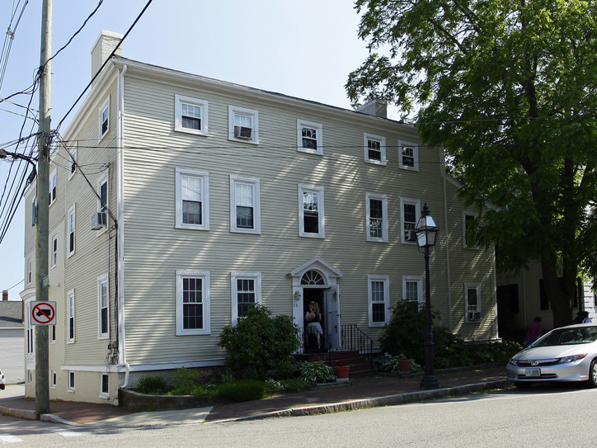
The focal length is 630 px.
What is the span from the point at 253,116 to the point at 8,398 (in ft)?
64.3

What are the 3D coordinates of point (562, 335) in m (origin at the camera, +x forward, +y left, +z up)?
(15.90, -6.42, -2.71)

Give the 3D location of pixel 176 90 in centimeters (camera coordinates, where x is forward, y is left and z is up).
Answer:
(1907, 372, 408)

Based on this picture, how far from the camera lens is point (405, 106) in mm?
26054

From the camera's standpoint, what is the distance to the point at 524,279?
31.5 meters

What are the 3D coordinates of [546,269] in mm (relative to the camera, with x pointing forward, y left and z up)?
(22715, -8621, -1580)

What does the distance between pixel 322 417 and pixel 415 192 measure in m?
14.0

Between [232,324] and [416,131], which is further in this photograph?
[416,131]

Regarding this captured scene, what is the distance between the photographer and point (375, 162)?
23.9m

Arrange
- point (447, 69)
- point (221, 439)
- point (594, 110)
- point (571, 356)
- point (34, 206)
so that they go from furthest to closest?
point (34, 206) → point (447, 69) → point (594, 110) → point (571, 356) → point (221, 439)

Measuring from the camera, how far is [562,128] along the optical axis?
1832 centimetres

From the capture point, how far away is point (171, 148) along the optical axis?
1872 centimetres

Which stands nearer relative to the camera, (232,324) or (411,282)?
(232,324)

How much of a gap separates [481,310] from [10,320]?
45.5m

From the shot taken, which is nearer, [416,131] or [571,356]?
[571,356]

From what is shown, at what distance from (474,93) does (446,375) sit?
29.0ft

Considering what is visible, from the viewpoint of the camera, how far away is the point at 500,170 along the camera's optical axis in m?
19.9

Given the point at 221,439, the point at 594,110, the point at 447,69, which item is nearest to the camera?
the point at 221,439

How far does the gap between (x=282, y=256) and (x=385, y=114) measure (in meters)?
8.33

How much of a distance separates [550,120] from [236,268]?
1019cm

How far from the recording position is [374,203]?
2386 cm

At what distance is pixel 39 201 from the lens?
15383 millimetres

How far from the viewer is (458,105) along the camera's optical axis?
20983 millimetres
